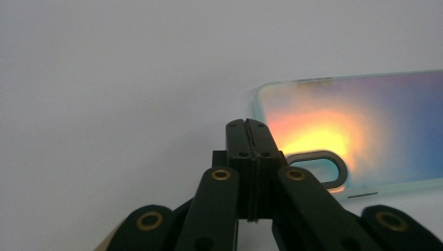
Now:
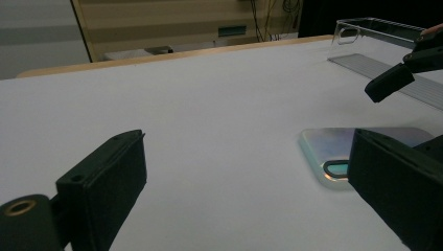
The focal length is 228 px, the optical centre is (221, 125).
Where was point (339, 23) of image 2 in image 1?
out of view
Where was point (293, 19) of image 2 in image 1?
out of view
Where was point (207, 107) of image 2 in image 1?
[192, 23]
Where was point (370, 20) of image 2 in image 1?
out of view
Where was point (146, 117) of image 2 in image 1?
[97, 47]
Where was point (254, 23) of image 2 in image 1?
out of view
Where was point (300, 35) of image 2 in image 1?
out of view
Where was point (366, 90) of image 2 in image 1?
moved
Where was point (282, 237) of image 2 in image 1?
out of view
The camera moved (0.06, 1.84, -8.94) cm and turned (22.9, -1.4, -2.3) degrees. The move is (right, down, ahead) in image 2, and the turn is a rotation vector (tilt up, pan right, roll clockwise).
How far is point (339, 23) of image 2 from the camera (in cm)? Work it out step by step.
Same point in image 1: out of view, so can't triangulate
Depth ≈ 41.2 cm
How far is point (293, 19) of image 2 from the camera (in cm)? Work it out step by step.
Same point in image 1: out of view, so can't triangulate
Depth ≈ 169.7 cm
